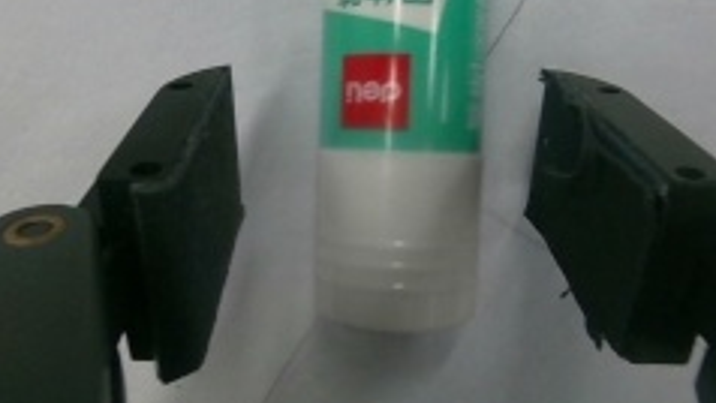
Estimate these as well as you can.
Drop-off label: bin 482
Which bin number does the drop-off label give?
Bin 482
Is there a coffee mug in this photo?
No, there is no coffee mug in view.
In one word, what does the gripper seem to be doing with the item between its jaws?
Grasping
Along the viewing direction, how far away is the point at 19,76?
0.118 m
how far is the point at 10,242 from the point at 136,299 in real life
0.015 m
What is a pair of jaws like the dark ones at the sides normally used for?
They are normally used to grip and hold objects.
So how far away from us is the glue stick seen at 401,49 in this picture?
0.088 m
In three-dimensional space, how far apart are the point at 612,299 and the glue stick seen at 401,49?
0.042 m
